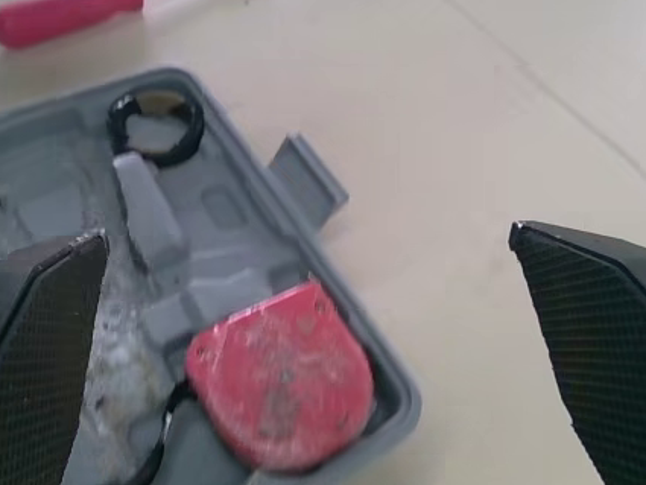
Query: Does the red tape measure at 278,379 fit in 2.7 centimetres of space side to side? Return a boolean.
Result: false
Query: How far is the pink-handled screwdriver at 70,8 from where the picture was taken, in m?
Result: 0.333 metres
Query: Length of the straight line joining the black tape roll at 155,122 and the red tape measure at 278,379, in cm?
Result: 14.1 centimetres
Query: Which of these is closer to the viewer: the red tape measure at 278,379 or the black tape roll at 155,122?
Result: the red tape measure
